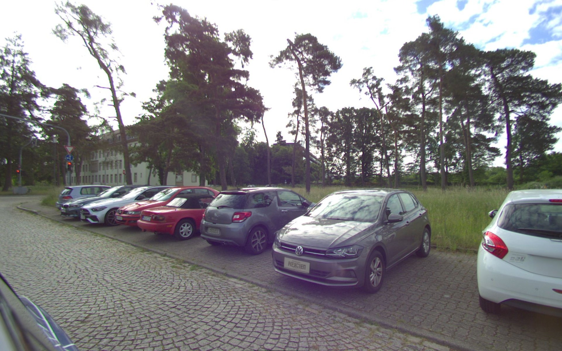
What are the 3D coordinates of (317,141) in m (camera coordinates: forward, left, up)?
(61.73, -8.59, 6.77)

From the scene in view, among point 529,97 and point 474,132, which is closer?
point 529,97

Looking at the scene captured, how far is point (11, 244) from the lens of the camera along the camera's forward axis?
7.31m

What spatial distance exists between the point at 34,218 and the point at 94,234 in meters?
7.47

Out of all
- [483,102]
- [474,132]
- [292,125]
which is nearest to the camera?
[483,102]

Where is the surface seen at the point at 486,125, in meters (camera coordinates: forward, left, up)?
(37.21, -26.71, 6.01)

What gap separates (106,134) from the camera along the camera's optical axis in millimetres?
34109

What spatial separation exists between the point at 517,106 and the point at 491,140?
9.32 metres

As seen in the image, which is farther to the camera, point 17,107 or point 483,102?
point 17,107

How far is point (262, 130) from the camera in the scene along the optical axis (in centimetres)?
4940

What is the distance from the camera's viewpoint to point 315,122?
213 feet

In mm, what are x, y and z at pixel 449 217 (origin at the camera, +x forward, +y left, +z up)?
(8795, -5198, -1270)

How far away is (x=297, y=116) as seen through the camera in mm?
62133

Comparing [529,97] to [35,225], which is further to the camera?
[529,97]

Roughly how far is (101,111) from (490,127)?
168ft

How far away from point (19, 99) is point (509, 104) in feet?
223

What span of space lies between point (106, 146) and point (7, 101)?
24.2 metres

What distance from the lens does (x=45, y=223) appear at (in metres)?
12.0

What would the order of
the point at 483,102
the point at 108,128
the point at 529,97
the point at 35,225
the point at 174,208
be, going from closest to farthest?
the point at 174,208, the point at 35,225, the point at 108,128, the point at 529,97, the point at 483,102

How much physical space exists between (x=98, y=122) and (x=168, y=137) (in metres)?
20.5

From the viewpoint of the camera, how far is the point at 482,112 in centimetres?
4550

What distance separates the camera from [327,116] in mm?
59870

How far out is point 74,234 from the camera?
9.37 meters
